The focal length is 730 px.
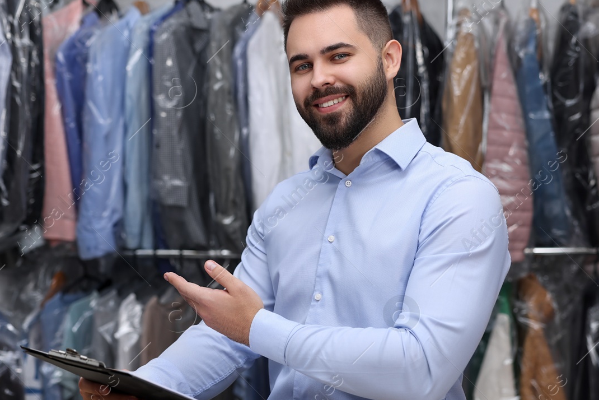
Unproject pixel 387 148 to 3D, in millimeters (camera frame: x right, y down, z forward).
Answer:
(154, -90, 1279)

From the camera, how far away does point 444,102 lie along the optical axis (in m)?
2.21

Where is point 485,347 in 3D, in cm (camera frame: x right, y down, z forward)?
(57, 45, 225)

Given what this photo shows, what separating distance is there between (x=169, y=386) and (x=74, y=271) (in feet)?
5.24

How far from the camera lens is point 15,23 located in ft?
6.89

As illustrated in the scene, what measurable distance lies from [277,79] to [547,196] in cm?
90

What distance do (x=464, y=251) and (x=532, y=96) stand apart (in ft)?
4.17

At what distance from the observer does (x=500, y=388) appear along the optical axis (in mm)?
2198

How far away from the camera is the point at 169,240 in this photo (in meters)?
2.28

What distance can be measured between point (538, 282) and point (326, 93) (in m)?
1.33

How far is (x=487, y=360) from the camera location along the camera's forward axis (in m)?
2.22

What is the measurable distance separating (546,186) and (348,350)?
1385 mm

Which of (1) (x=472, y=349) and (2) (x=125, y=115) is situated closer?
(1) (x=472, y=349)

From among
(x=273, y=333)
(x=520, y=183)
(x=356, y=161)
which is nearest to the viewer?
(x=273, y=333)

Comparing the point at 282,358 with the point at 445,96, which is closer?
the point at 282,358

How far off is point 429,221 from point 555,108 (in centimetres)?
125

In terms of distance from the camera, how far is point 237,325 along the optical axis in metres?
1.07

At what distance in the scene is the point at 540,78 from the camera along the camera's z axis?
2.22m

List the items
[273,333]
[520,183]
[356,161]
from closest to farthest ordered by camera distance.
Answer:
[273,333] < [356,161] < [520,183]

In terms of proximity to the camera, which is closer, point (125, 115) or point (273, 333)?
point (273, 333)

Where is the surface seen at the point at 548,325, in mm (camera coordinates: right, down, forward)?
(781, 395, 2287)

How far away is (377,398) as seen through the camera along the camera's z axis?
3.39 ft

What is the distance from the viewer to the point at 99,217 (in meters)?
2.25
